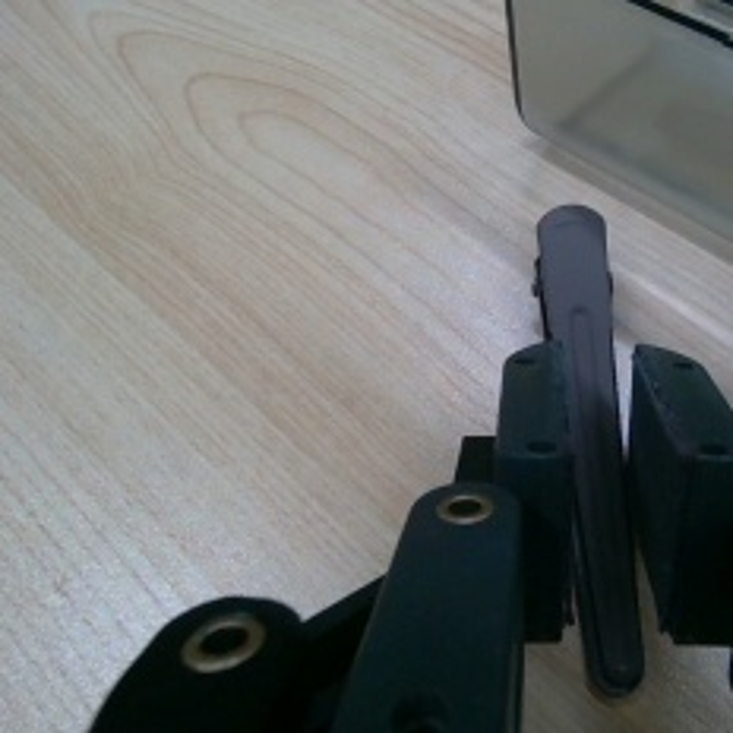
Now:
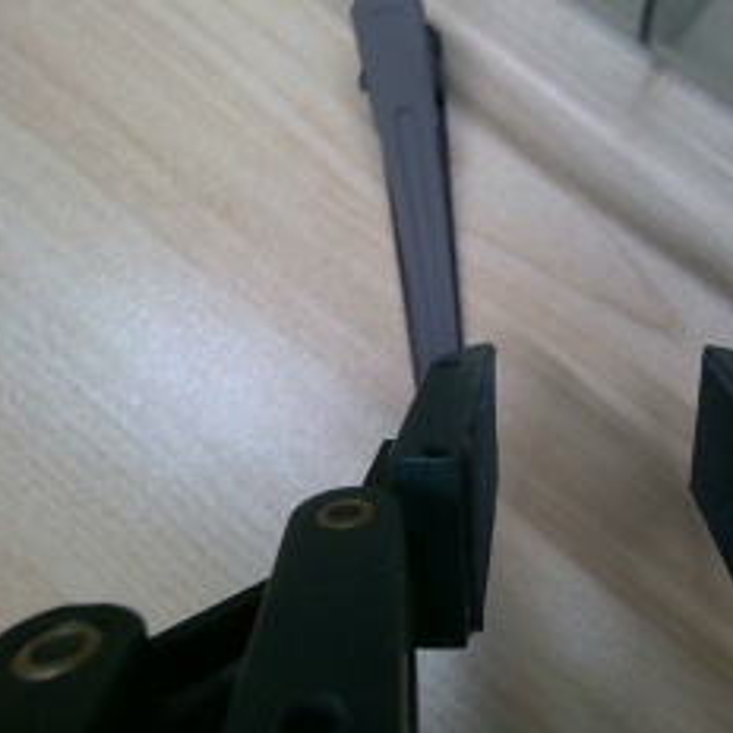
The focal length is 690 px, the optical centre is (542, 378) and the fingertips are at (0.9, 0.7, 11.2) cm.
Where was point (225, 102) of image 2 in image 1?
[365, 303]
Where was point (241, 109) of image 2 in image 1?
[380, 309]
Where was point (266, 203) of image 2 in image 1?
[389, 393]
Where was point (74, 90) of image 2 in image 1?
[216, 285]
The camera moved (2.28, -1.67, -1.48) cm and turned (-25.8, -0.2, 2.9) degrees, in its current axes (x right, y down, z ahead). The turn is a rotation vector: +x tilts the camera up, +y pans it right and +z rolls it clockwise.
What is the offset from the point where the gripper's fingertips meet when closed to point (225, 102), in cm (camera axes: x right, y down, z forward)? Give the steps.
In image 1: (365, 303)
Lens distortion: small
With the camera's turn undone = (365, 303) rotated by (25.8, 0.2, -2.9) degrees = (325, -41)
Shift in y = -41 − 102 = -143 px
Pixels from centre = -41 − 378 = -419 px
Depth = (focal length × move down − pixels from centre × move ahead) / shift = (690 × (-1.67) − (-419) × (-1.48)) / (-143) = (-1152.3 − 620.12) / (-143) = -1772.42 / (-143) = 12.4 cm
Right of the camera = (x − centre x) × depth / focal length = (225 − 542) × 12.4 / 690 = -5.7 cm
Down from the camera = (y − centre y) × depth / focal length = (102 − 378) × 12.4 / 690 = -5.0 cm
From the fingertips = (right, down, depth) − fingertips = (-5.7, -5.0, 12.4) − (0.9, 0.7, 11.2) = (-6.6, -5.7, 1.2) cm
Between the fingers? no
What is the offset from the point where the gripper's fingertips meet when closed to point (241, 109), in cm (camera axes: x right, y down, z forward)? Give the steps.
In image 1: (380, 309)
Lens distortion: small
With the camera's turn undone = (380, 309) rotated by (25.8, 0.2, -2.9) degrees = (344, -34)
Shift in y = -34 − 109 = -143 px
Pixels from centre = -34 − 378 = -412 px
Depth = (focal length × move down − pixels from centre × move ahead) / shift = (690 × (-1.67) − (-412) × (-1.48)) / (-143) = (-1152.3 − 609.76) / (-143) = -1762.06 / (-143) = 12.3 cm
Right of the camera = (x − centre x) × depth / focal length = (241 − 542) × 12.3 / 690 = -5.4 cm
Down from the camera = (y − centre y) × depth / focal length = (109 − 378) × 12.3 / 690 = -4.8 cm
From the fingertips = (right, down, depth) − fingertips = (-5.4, -4.8, 12.3) − (0.9, 0.7, 11.2) = (-6.3, -5.5, 1.1) cm
Between the fingers? no
